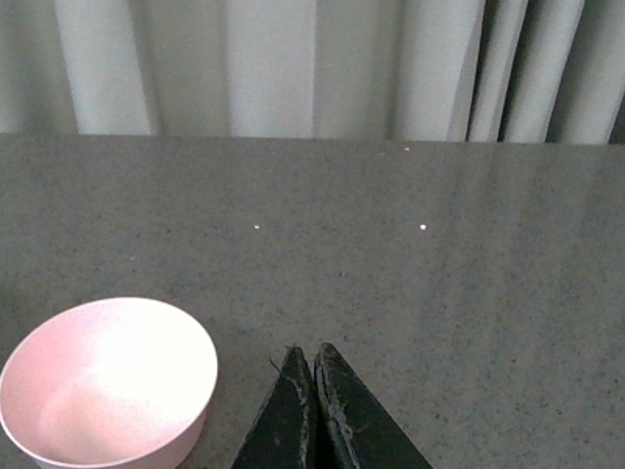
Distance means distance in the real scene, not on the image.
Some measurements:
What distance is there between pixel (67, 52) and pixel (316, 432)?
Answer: ~25.5 in
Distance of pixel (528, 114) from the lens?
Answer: ~26.9 in
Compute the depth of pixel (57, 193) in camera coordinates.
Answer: ~23.2 in
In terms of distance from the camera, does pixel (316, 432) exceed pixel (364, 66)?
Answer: no
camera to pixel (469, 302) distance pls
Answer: ~19.0 in
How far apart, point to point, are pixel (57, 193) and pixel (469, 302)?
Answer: ~15.5 in
